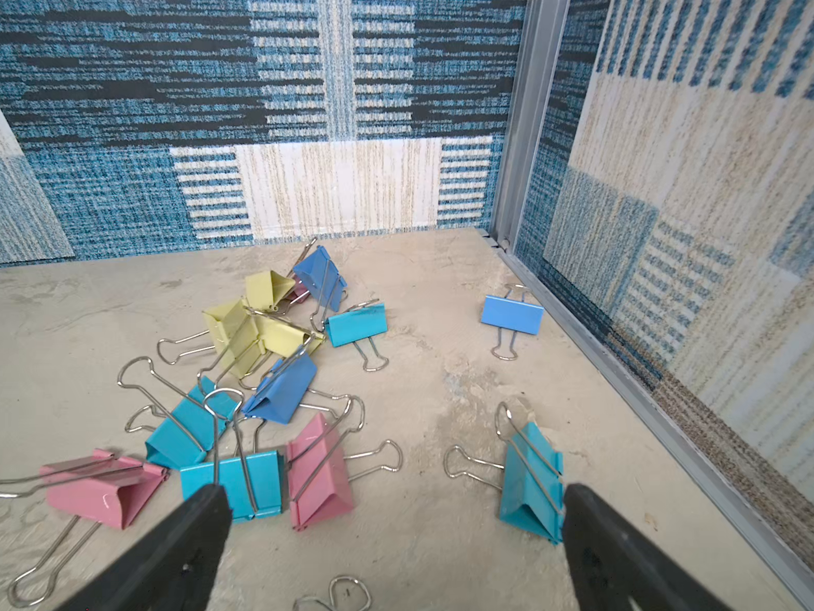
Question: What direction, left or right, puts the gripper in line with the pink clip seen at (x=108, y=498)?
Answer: left

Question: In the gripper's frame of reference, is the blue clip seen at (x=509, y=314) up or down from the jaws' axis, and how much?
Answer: 0.059 m down

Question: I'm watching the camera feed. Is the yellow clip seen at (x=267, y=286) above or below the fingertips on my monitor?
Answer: above

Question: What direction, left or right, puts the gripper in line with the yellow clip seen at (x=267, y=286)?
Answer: left

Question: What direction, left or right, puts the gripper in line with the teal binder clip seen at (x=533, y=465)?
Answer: right

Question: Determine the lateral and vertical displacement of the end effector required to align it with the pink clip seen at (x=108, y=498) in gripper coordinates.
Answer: 0.152 m left, 0.078 m down

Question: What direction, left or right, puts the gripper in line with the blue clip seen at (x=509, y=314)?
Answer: right

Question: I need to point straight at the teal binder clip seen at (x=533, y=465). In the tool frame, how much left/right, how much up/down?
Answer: 0.079 m right, 0.079 m down

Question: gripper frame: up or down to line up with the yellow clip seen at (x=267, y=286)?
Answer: down

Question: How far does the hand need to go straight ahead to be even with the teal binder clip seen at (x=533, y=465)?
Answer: 0.082 m

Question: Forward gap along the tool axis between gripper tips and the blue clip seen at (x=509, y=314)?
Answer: 0.220 m

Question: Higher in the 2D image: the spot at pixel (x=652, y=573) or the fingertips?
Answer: the fingertips

